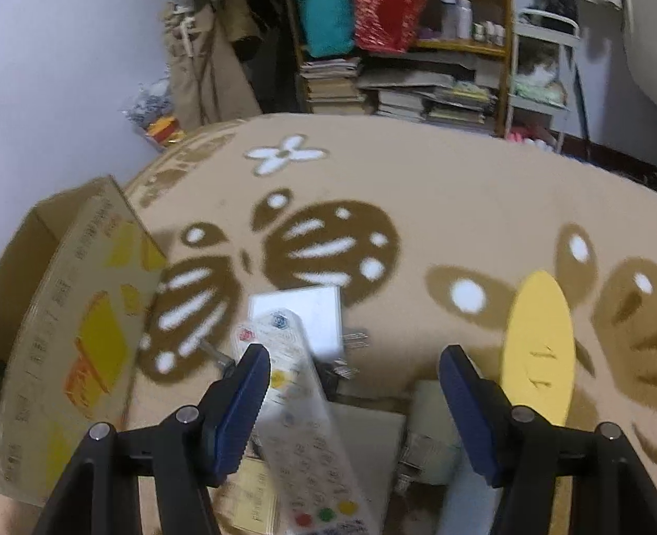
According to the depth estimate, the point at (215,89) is 97.2 cm from the camera.
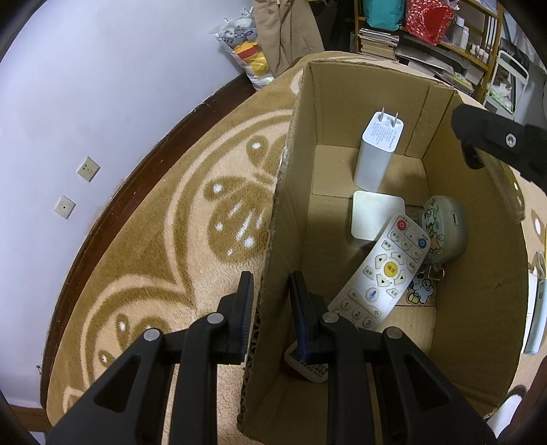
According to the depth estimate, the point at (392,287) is 13.2 cm from the camera.
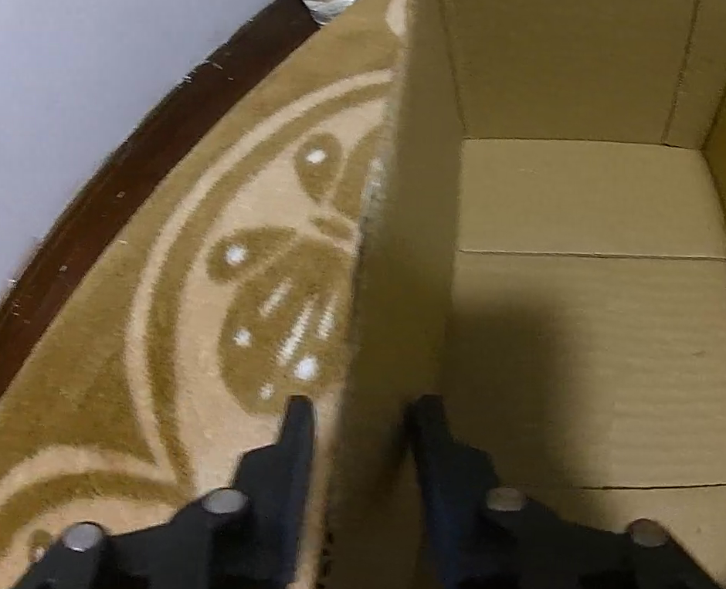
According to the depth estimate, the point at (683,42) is 14.6 cm from the camera.
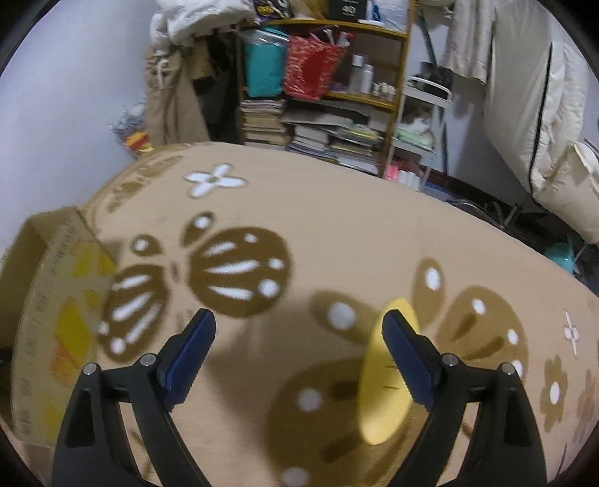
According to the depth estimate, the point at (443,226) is 30.2 cm from the camera.
